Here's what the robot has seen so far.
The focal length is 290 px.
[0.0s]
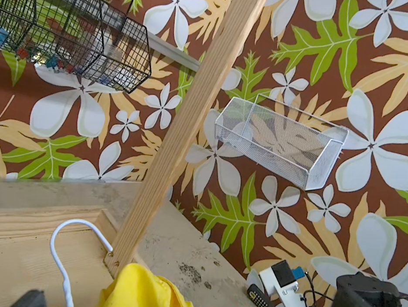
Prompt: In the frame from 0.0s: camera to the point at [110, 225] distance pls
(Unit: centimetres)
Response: 57.4 cm

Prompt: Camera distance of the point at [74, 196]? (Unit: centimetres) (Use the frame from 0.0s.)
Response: 67.9 cm

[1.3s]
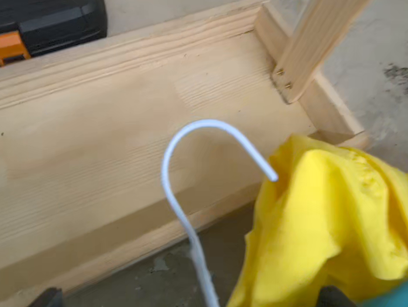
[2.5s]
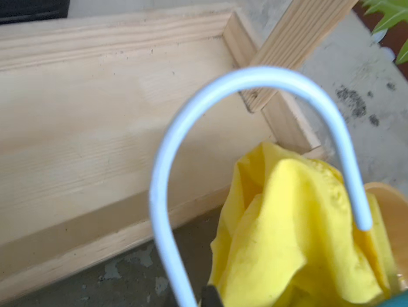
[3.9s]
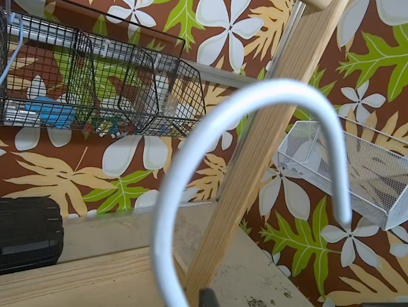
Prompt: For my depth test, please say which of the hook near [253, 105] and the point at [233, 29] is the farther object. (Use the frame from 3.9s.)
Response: the point at [233, 29]

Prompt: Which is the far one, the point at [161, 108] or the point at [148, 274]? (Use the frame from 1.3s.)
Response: the point at [161, 108]

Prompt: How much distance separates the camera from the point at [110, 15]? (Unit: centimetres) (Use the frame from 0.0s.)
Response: 59.1 cm

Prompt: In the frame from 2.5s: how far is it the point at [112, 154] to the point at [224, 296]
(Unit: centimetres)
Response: 19.5 cm

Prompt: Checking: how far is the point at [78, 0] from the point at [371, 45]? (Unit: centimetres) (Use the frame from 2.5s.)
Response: 51.7 cm

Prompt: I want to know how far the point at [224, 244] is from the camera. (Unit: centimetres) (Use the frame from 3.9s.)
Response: 49.3 cm

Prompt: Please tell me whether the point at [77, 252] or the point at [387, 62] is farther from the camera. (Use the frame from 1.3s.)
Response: the point at [387, 62]

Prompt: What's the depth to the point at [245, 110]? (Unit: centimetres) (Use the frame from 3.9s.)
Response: 5.6 cm

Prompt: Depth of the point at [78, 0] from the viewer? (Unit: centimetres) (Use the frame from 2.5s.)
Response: 38.8 cm

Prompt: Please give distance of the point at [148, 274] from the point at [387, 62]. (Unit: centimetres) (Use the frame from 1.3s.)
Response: 44.0 cm

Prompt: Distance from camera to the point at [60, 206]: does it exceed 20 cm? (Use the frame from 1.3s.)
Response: yes

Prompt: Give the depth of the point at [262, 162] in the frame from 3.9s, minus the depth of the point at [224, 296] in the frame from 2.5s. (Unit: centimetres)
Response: 25.8 cm

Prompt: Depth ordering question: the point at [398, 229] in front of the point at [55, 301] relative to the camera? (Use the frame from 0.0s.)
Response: no

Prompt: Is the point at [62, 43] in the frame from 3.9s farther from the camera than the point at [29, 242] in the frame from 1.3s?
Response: yes

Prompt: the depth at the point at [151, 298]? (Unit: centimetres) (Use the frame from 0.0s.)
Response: 32.1 cm

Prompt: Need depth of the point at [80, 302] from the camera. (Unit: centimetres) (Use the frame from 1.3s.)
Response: 28.5 cm

